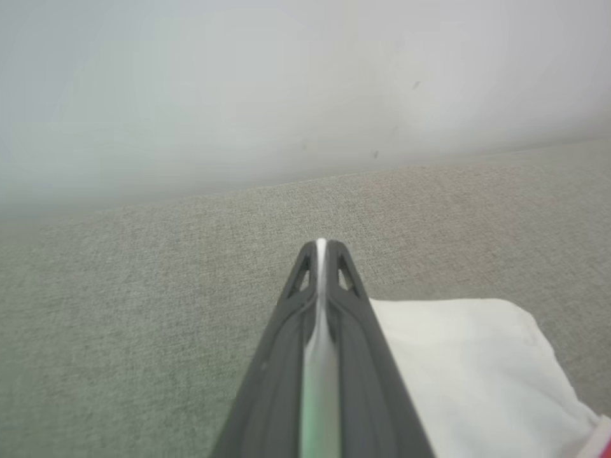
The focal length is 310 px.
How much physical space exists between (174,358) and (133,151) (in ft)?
0.766

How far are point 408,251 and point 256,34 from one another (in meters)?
0.207

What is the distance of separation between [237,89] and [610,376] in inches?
12.26

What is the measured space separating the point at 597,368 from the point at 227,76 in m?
0.309

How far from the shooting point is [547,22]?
0.981 ft

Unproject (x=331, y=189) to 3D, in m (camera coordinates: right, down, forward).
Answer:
(0.018, -0.027, 0.211)

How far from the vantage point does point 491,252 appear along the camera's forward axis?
175 millimetres

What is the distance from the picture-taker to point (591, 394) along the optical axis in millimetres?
120

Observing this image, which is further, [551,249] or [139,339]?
[551,249]

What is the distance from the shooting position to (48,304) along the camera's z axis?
0.134 metres

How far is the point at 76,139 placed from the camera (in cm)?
26.7

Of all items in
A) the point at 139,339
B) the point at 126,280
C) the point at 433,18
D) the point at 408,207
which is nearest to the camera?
the point at 139,339

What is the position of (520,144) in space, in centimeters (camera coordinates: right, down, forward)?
(30.2, -11.9, 42.0)

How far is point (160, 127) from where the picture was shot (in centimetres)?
27.9

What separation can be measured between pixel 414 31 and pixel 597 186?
0.202 metres

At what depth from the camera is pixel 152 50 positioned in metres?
0.237

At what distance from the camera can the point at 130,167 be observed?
0.297 m

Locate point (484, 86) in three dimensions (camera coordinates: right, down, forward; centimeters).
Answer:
(20.0, -15.9, 33.7)

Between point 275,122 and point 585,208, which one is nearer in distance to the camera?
point 585,208

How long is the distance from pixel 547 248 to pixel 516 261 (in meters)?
0.030

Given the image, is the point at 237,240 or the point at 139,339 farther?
the point at 237,240

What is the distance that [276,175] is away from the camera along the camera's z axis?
352 mm

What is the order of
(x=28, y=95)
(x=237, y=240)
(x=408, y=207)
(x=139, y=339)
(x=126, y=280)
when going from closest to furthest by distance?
(x=139, y=339)
(x=126, y=280)
(x=237, y=240)
(x=408, y=207)
(x=28, y=95)
